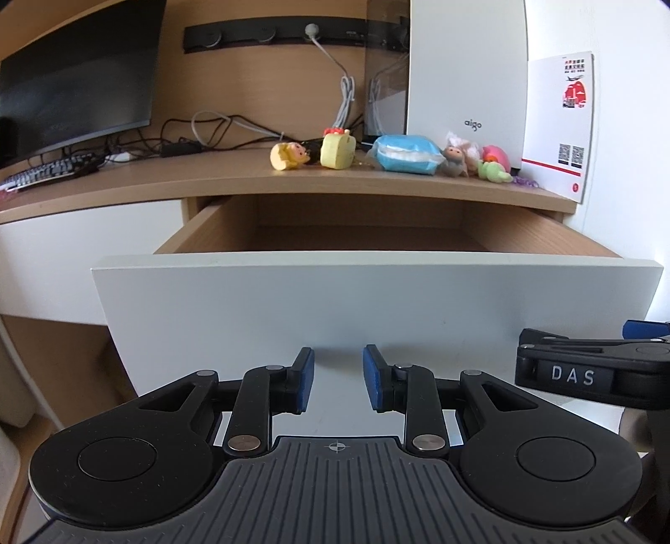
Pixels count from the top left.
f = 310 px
### Find the depth of point (565,81). Give it in centimeters. Round it. Spell it out.
twenty-eight centimetres

### Okay, point (348,288) versus point (130,53): which one's closer to the camera?
point (348,288)

### Find any drawer and give the pixel.
(377,301)

